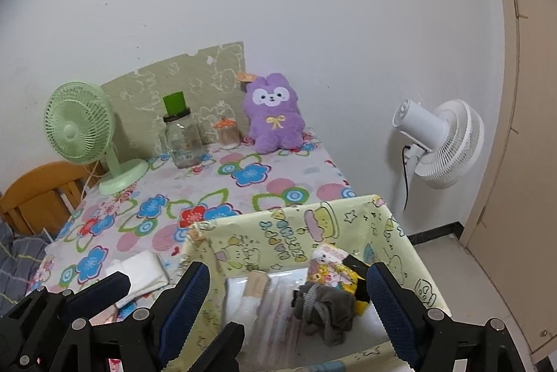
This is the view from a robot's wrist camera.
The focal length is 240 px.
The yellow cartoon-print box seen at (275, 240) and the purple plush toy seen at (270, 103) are 16.0 in apart.
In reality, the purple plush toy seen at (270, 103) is 4.8 in wide.
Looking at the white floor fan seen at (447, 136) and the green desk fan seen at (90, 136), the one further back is the white floor fan.
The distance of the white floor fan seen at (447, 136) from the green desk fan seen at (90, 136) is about 35.5 in.
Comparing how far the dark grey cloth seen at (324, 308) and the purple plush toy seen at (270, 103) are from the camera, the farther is the purple plush toy.
